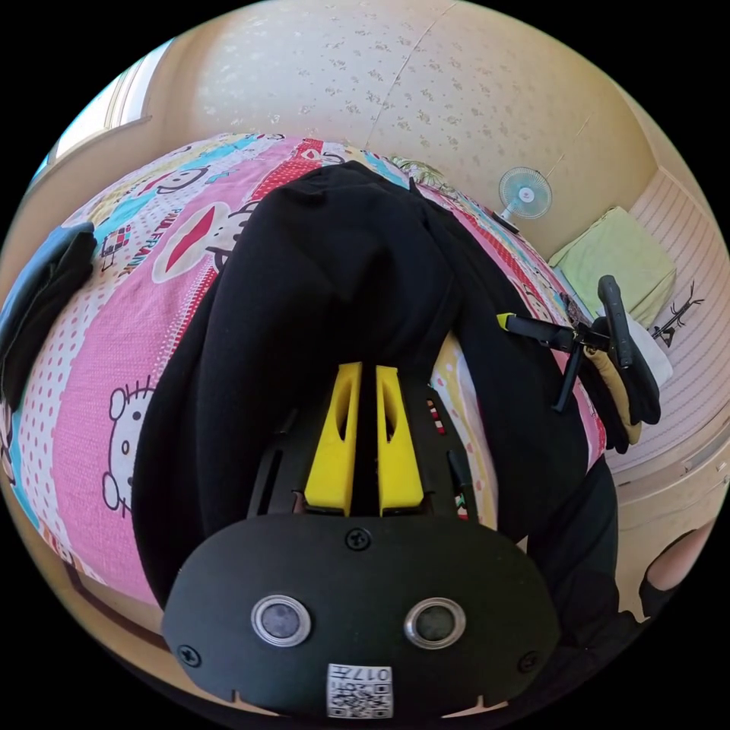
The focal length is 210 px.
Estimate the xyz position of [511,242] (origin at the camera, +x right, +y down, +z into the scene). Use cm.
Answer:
(86.0, -78.5, 98.4)

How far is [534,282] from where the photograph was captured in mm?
694

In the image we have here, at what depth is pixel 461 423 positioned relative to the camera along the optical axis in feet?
0.673

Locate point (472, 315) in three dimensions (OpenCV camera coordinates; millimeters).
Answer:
(137, -75, 259)

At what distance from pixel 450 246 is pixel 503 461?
32.2 centimetres

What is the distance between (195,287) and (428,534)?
0.876ft

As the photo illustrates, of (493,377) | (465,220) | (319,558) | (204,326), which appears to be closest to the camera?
(319,558)

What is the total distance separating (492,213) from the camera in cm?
136.9

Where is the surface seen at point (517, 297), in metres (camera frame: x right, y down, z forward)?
(0.389, -0.197, 0.463)

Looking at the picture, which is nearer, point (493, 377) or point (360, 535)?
point (360, 535)

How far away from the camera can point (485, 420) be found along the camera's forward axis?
21.3cm

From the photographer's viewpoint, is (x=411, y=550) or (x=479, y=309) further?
(x=479, y=309)

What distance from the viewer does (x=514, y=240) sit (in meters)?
1.087

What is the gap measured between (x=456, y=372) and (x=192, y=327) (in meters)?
0.272

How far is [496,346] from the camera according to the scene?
24.5 cm

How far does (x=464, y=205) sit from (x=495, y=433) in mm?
1463

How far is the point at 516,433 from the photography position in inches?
8.06

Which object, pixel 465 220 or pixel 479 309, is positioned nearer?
pixel 479 309

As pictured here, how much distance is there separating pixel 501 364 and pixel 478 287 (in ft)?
0.418

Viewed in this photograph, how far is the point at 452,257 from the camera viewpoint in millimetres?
292

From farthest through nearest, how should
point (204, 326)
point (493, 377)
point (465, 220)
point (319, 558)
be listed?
point (465, 220)
point (493, 377)
point (204, 326)
point (319, 558)

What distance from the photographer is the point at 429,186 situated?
947 millimetres

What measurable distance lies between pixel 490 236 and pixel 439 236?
74.1cm
